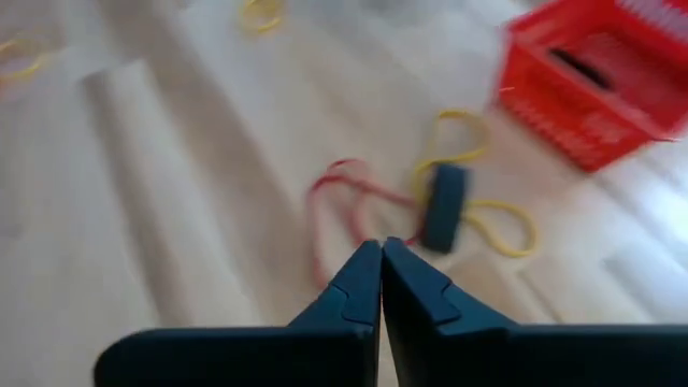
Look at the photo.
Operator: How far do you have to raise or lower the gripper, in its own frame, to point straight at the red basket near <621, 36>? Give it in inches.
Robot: up: 3.0in
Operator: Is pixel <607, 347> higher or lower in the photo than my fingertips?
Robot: lower
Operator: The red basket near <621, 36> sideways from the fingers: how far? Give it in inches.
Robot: right: 8.3in
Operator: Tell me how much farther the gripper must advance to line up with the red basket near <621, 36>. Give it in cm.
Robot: 21.6cm
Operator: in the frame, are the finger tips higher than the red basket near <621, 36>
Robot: no
